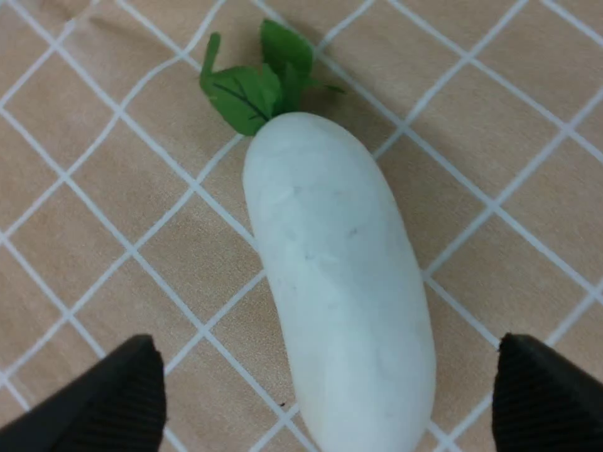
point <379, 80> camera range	22.6 cm
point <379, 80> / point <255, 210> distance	8.1 cm
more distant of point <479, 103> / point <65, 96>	point <65, 96>
